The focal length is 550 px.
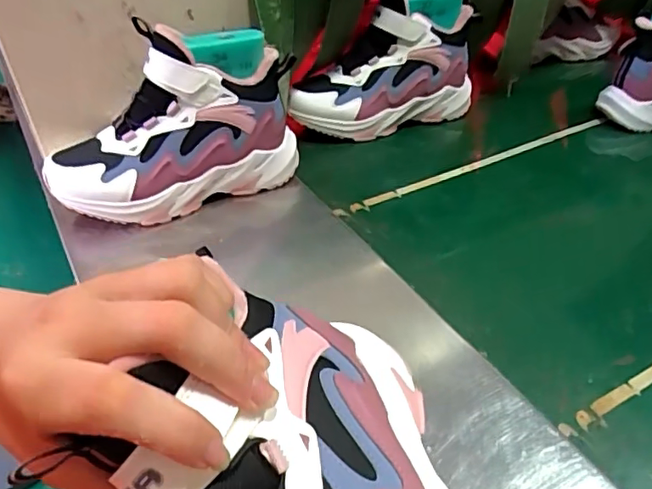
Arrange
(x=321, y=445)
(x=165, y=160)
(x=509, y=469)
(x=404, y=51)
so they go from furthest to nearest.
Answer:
(x=404, y=51), (x=165, y=160), (x=509, y=469), (x=321, y=445)

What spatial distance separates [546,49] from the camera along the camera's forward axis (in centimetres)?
90.6

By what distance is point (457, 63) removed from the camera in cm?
73.8

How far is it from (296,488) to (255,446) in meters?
0.022

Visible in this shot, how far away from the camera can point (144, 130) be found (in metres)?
0.515

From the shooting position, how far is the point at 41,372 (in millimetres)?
176

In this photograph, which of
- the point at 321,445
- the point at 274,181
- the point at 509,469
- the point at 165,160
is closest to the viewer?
the point at 321,445

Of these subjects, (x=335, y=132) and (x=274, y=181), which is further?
(x=335, y=132)

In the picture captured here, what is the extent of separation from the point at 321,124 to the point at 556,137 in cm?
30.7

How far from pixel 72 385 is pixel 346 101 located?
1.909 ft

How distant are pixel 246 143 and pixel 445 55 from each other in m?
0.318

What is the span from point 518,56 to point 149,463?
0.780 m

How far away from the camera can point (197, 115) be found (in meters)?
0.520

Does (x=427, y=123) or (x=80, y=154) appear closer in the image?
(x=80, y=154)

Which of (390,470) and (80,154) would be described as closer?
(390,470)

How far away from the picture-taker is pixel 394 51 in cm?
70.3

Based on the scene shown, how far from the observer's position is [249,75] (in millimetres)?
534

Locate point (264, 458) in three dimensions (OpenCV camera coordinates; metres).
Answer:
(-0.023, 0.079, 0.198)

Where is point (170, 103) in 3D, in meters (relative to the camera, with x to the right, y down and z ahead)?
(-0.138, -0.122, 0.513)

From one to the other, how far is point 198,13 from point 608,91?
20.39 inches

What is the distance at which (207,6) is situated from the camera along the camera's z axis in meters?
0.602

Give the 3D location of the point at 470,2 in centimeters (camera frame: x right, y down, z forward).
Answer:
(17.9, -29.3, 72.6)

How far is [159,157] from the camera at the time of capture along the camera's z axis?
52.0 cm
